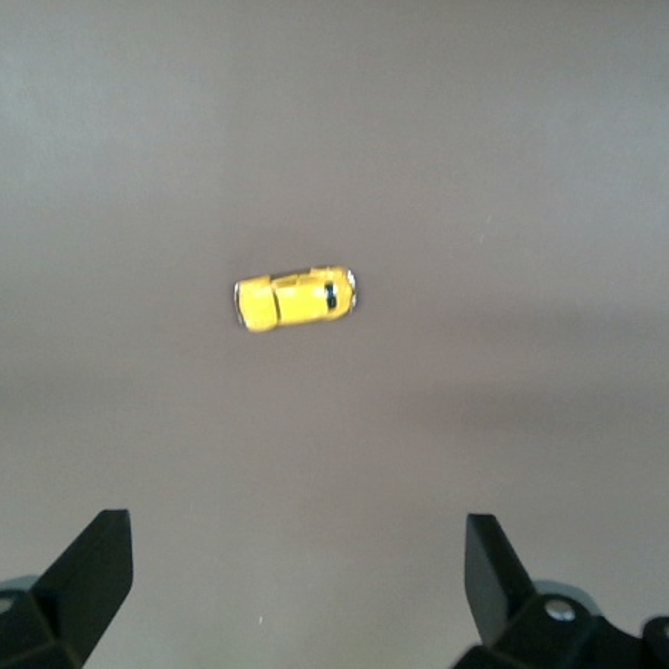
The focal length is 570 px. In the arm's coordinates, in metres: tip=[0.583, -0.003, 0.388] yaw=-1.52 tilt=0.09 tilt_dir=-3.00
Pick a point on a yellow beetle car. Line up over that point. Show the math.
Yellow beetle car: pixel (319, 294)
Going straight down, the gripper lands at: (321, 306)
Gap right in the image ≈ -0.001 m
Gap up in the image ≈ 0.011 m
Image right, in the arm's axes = (cos(yaw), sin(yaw)) = (cos(-1.52), sin(-1.52)) = (0.051, -0.999)
Image up, in the arm's axes = (-sin(yaw), cos(yaw)) = (0.999, 0.051)
Move = gap right × image right + gap up × image up = -0.001 × (0.051, -0.999) + 0.011 × (0.999, 0.051) = (0.011, 0.002) m
Target = tip + move = (0.583, -0.003) + (0.011, 0.002) = (0.594, -0.001) m
Length of the move = √(0.011² + 0.002²) = 0.011 m
Already lined up (within 0.02 m)? 0.011 < 0.02, so yes
